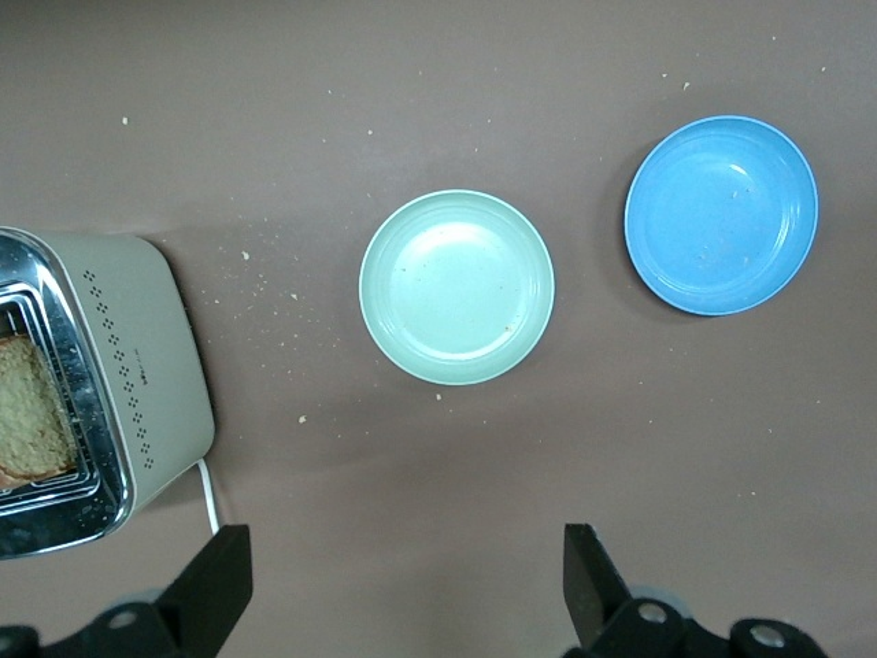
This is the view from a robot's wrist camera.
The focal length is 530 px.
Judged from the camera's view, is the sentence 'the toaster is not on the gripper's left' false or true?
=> False.
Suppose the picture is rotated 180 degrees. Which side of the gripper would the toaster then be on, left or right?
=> Right.
